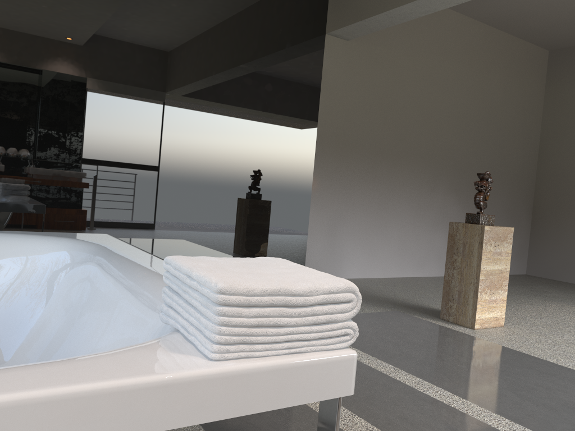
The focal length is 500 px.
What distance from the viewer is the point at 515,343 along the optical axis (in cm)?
306

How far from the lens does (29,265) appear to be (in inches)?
84.3

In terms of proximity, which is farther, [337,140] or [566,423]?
[337,140]

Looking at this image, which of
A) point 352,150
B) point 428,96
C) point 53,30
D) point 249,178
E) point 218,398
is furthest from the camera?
point 428,96

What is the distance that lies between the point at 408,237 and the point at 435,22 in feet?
7.72

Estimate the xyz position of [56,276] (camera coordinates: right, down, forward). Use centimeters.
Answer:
(-98, 28, 211)

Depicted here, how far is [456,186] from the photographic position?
5.81 meters

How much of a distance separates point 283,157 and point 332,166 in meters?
0.56

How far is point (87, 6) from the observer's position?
3518mm

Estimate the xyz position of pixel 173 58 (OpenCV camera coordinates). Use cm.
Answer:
(-89, -119, 388)

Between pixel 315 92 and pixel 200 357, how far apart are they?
4.06m

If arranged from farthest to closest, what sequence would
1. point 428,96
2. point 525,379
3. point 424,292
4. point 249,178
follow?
point 428,96
point 424,292
point 249,178
point 525,379

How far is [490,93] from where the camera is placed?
19.8 feet

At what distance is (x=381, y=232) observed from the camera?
521 centimetres

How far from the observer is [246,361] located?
0.82 meters

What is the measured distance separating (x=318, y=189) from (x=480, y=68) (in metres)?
2.74

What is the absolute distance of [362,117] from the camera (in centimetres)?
496

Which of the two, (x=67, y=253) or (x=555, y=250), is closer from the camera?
(x=67, y=253)

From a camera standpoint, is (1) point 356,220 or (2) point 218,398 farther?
(1) point 356,220

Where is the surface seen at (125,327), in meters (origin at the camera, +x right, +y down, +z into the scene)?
(-0.47, 0.34, 1.44)

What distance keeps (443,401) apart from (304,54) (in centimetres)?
337

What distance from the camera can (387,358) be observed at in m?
2.54

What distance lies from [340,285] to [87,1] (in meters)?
3.41
